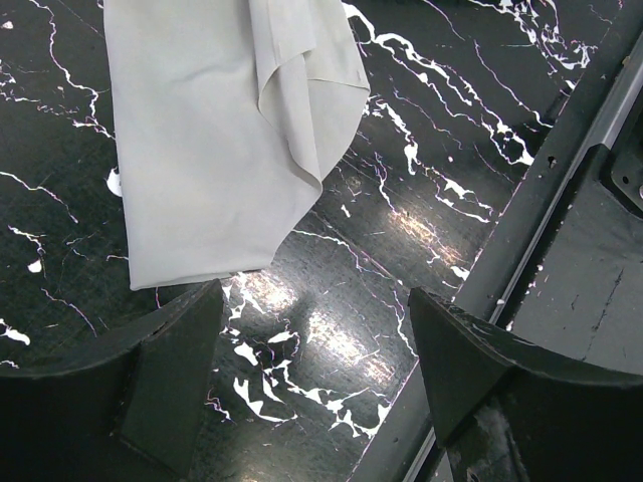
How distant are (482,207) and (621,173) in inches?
4.95

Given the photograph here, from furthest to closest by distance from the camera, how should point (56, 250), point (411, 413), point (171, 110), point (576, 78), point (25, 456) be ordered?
point (576, 78), point (411, 413), point (171, 110), point (56, 250), point (25, 456)

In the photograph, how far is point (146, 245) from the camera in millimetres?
200

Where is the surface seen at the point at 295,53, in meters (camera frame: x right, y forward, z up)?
(-0.017, 0.238, 0.117)

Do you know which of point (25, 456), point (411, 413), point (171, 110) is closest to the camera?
point (25, 456)

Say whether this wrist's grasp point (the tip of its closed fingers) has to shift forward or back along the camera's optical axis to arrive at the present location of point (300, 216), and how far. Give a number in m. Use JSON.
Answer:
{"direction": "forward", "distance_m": 0.081}

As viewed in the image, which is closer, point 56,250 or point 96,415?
point 96,415

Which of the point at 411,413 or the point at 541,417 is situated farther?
the point at 411,413

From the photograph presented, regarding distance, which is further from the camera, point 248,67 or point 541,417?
point 248,67

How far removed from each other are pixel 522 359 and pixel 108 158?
8.25 inches

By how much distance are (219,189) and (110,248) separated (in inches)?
2.50

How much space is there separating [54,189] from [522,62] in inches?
12.88

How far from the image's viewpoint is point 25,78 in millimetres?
198

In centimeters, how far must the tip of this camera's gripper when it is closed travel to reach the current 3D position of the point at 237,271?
7.9

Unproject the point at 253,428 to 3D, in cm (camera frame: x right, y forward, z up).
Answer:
(-3.7, 20.5, -9.7)

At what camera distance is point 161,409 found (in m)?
0.093

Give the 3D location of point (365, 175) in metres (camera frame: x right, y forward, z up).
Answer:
(0.026, 0.246, 0.044)

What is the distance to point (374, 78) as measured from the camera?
0.847ft

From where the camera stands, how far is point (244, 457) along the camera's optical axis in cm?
20.2

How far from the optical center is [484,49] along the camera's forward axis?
0.290 m

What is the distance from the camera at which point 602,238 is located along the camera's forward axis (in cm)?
29.1

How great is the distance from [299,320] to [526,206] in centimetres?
20.1

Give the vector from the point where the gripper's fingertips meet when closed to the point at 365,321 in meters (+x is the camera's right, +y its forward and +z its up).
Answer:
(0.027, 0.083, -0.026)

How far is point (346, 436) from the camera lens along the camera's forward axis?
8.61 inches

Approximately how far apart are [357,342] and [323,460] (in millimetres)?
66

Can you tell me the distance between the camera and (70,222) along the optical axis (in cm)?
19.5

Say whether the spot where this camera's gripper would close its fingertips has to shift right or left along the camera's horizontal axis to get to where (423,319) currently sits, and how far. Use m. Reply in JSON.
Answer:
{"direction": "right", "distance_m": 0.035}
